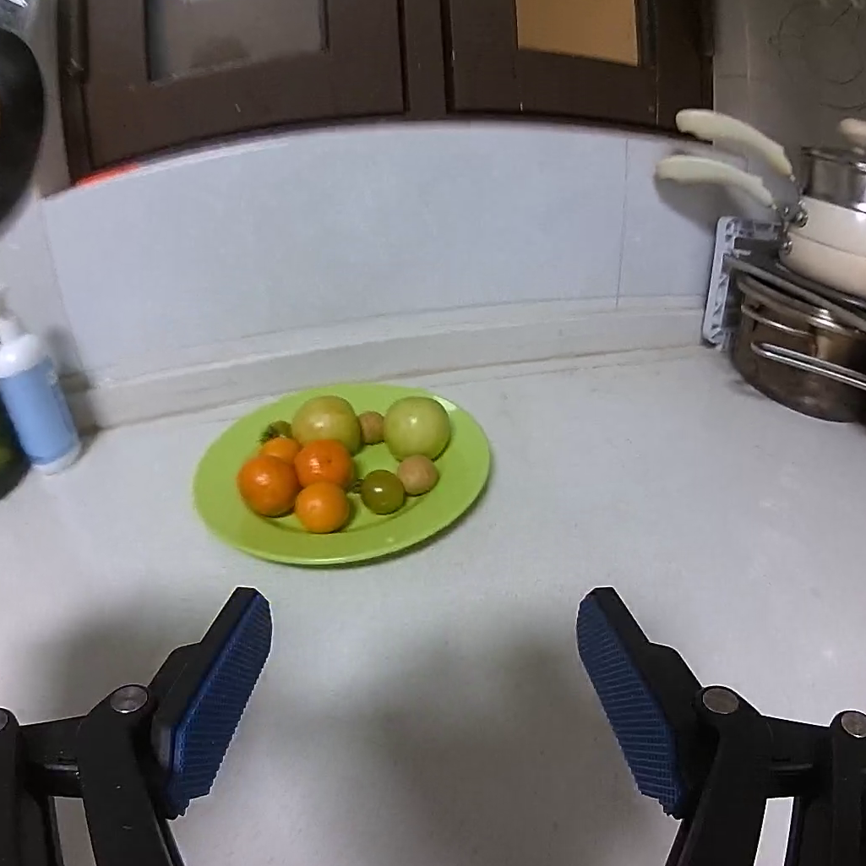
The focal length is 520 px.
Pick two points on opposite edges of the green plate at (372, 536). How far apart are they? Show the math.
Physical size ≈ 21.7 cm
Edges: (193, 493), (490, 456)
Size in the image = √((490 - 193)² + (493 - 456)²) = 299 px
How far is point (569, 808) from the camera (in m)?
0.181
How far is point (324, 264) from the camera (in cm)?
46.4
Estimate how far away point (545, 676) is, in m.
0.243
